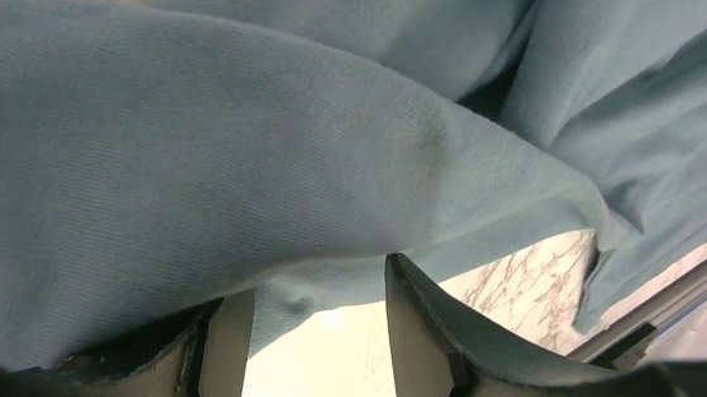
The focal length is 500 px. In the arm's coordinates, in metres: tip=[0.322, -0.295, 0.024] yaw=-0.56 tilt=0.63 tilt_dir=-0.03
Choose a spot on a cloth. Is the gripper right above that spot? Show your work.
Cloth: pixel (457, 79)
Going straight down, the gripper lands at: (314, 263)
Offset right in the image: about 0.056 m
Offset up in the image: about 0.044 m
Image right, in the arm's axes = (cos(yaw), sin(yaw)) = (cos(-0.56), sin(-0.56)) = (0.847, -0.531)
Image up, in the arm's axes = (-sin(yaw), cos(yaw)) = (0.531, 0.847)
Move = offset right * image right + offset up * image up = 0.056 * (0.847, -0.531) + 0.044 * (0.531, 0.847) = (0.071, 0.008) m
Target = tip + move = (0.322, -0.295) + (0.071, 0.008) = (0.393, -0.287) m
Distance to move = sqrt(0.071^2 + 0.008^2) = 0.071 m
Lined up (within 0.02 m)? 0.071 >= 0.02, so no
